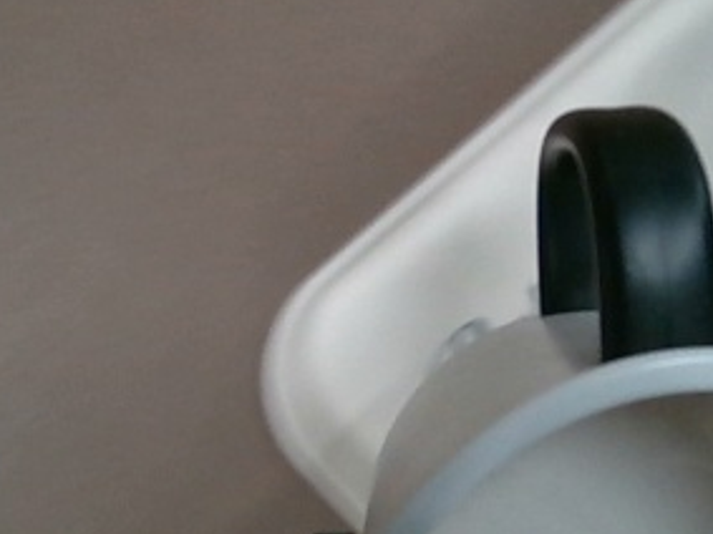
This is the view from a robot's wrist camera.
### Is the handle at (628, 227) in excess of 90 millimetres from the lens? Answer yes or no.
yes

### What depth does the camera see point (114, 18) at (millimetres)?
242 millimetres

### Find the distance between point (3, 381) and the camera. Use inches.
10.3 inches

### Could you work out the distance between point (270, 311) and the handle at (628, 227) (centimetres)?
14.6 centimetres

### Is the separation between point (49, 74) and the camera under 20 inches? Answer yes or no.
yes

